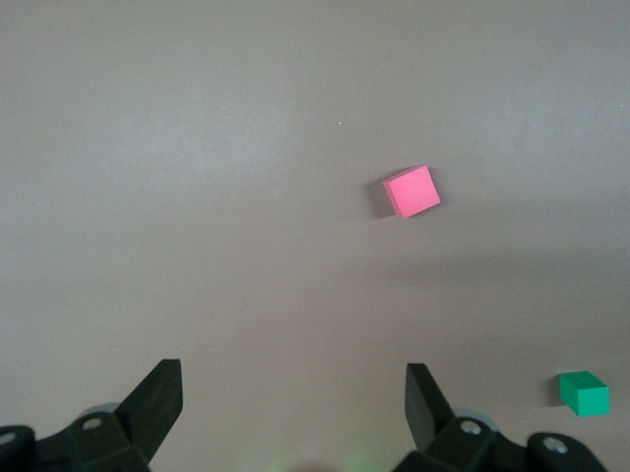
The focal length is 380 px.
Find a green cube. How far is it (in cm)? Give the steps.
Pixel: (586, 394)
Endpoints: (582, 371), (585, 416)
Size in pixels = √((585 - 582)² + (416 - 371)²) = 45 px
Real size ≈ 7.3 cm
Depth = focal length × real size / size in pixels = 380 × 7.3 / 45 = 61.6 cm
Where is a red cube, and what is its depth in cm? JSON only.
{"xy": [412, 192], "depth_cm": 55.4}
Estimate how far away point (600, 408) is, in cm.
61.9
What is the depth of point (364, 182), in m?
0.61
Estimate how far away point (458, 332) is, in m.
0.66
